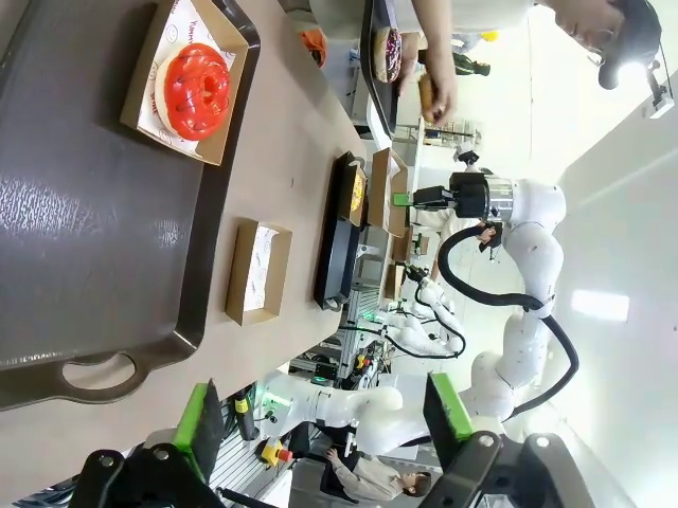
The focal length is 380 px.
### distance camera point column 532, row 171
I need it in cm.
410.4 cm

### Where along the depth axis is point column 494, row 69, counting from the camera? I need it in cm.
430.1 cm

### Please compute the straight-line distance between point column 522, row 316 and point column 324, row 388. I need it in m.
0.618 m

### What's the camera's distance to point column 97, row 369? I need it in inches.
11.1 in

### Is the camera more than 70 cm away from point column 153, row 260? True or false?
False

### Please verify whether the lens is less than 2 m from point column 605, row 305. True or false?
False

